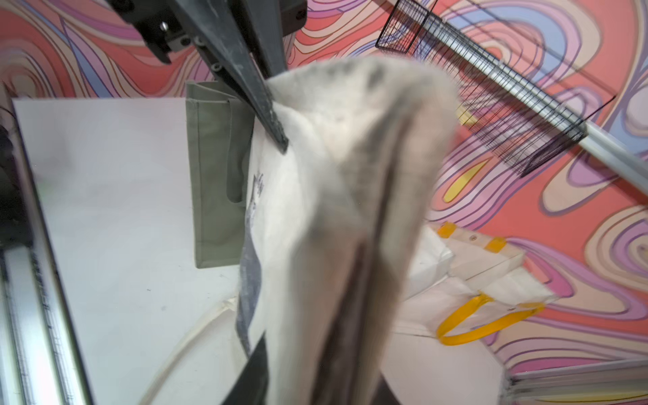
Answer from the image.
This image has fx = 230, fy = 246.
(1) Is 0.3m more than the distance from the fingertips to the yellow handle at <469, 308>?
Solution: No.
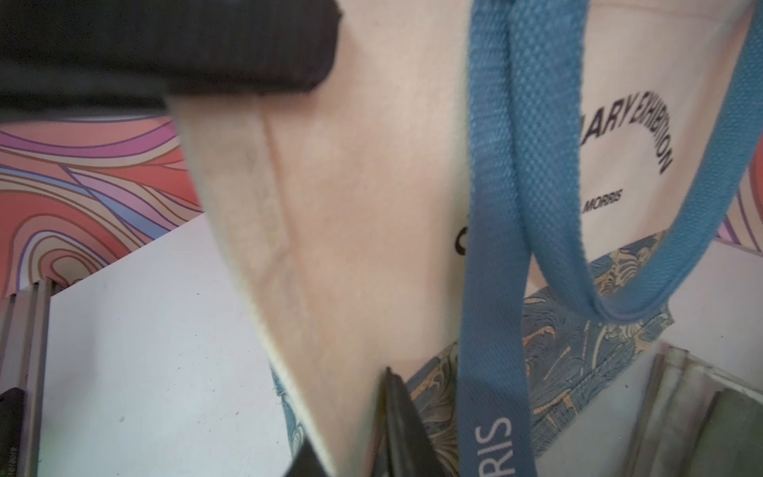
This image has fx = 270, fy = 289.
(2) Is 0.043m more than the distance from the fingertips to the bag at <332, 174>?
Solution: No.
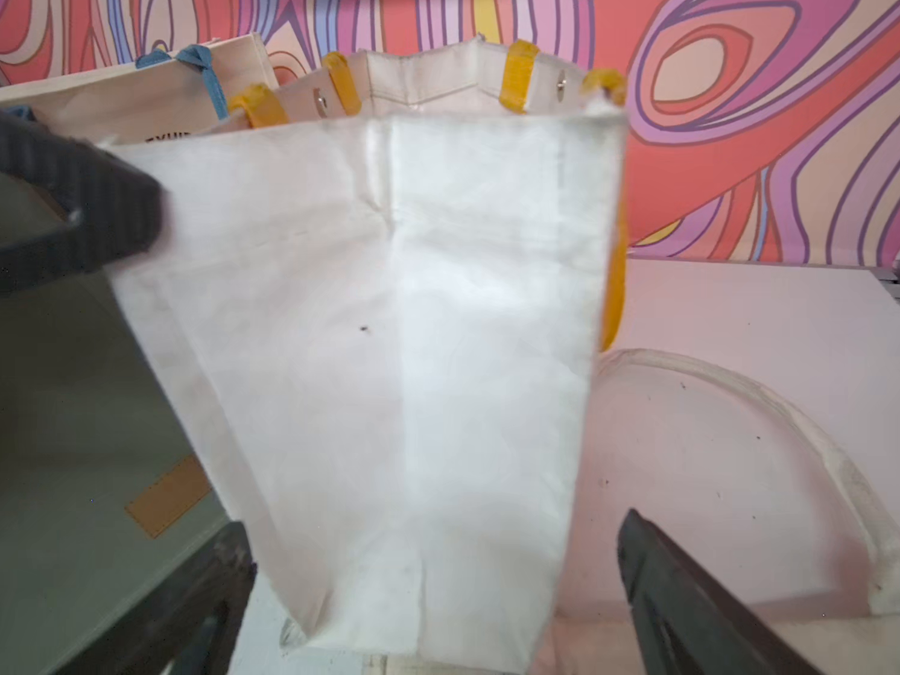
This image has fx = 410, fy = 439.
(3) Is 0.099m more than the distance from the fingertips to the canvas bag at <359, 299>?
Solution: Yes.
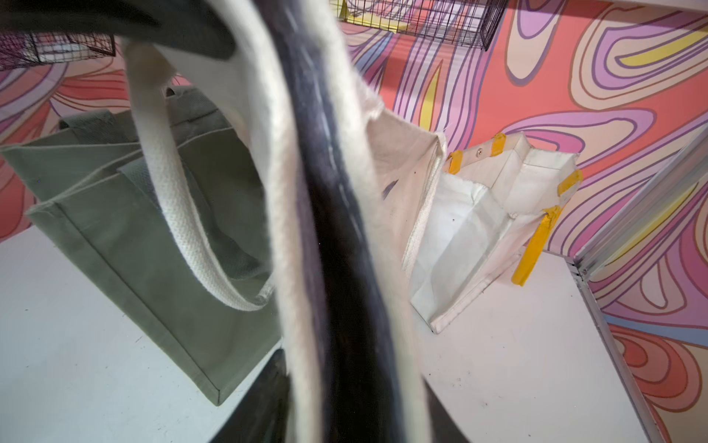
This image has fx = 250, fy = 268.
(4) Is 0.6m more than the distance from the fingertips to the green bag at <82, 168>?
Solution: Yes.
